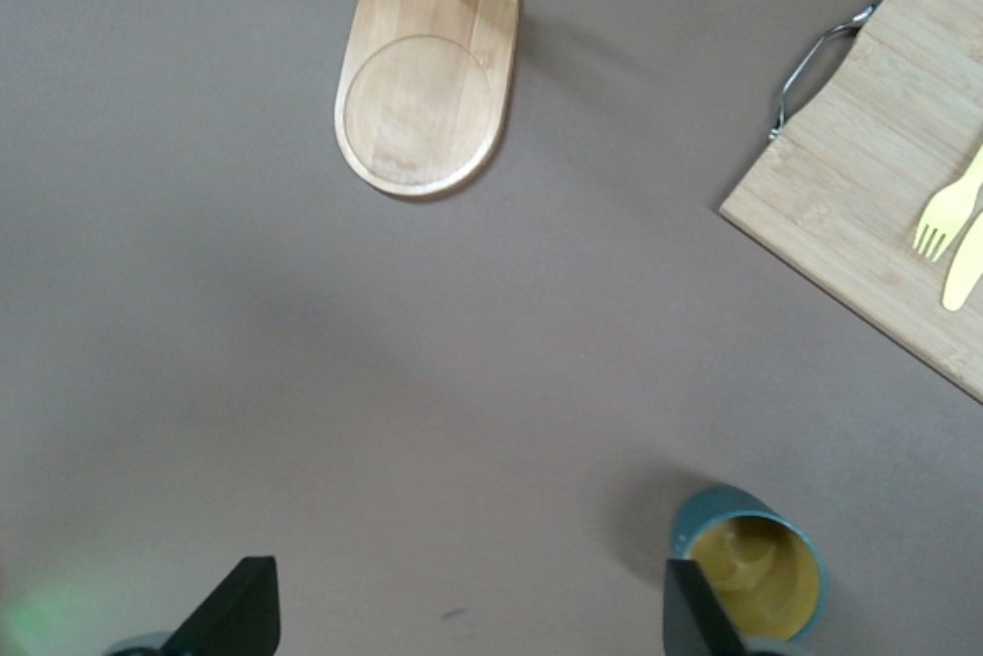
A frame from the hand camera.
Say whether the cup seen at (760, 562) is less than 0.6 m from the pincer tips.
A: Yes
B: No
A
